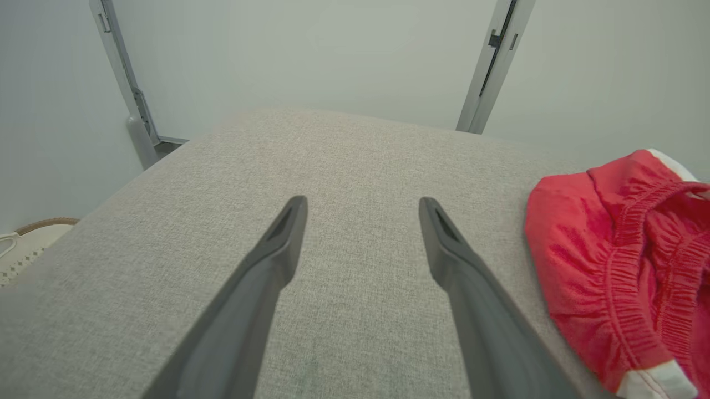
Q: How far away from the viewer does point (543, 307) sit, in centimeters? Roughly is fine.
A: ~19 centimeters.
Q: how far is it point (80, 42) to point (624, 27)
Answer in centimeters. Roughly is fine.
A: ~113 centimeters.
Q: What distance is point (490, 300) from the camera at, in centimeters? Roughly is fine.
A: ~6 centimeters.
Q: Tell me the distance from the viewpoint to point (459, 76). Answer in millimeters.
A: ~674 millimeters.
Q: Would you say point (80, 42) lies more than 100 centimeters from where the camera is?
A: No.
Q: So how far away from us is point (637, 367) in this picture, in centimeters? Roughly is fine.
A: ~14 centimeters.
